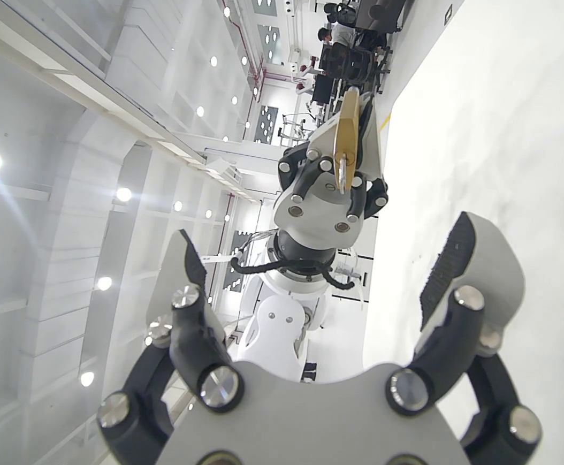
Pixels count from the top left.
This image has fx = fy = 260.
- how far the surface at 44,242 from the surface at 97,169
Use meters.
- 1.11 metres
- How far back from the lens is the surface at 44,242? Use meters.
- 3.21 metres
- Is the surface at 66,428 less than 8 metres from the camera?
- yes
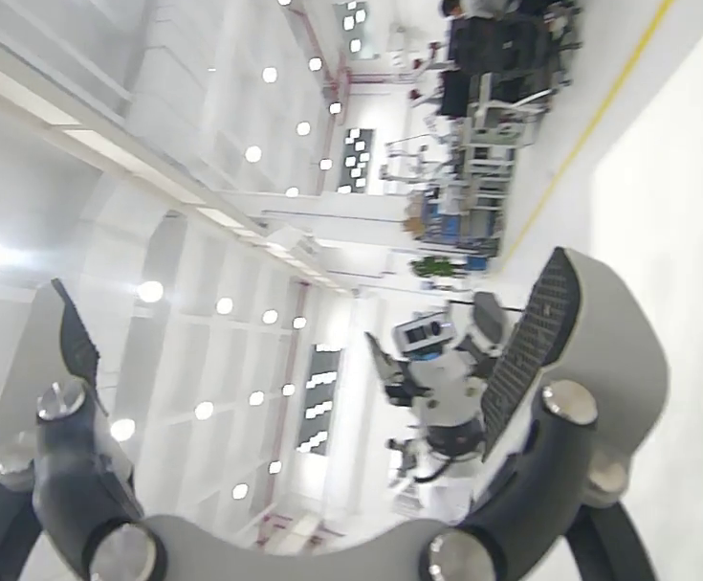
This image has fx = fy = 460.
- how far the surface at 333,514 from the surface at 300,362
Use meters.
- 2.82 metres
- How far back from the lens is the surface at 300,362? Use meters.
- 9.30 metres
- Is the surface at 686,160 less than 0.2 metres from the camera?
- no
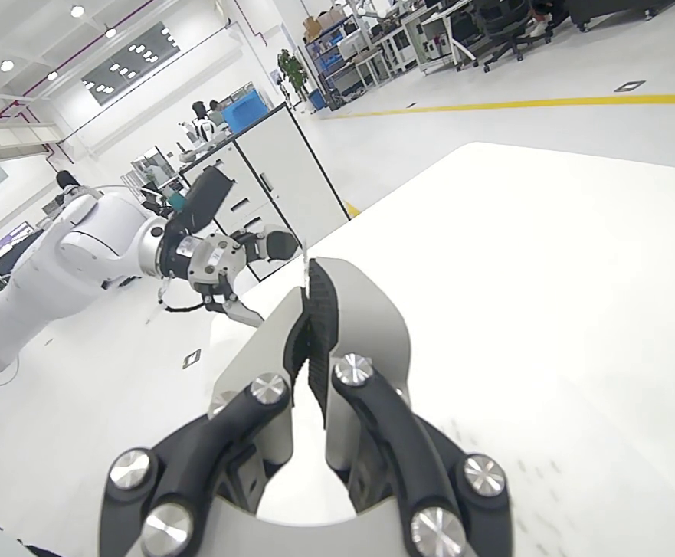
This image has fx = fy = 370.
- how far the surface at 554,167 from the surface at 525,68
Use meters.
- 3.70 metres
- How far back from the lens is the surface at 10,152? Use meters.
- 5.05 metres
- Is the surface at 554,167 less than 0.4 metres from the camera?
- no
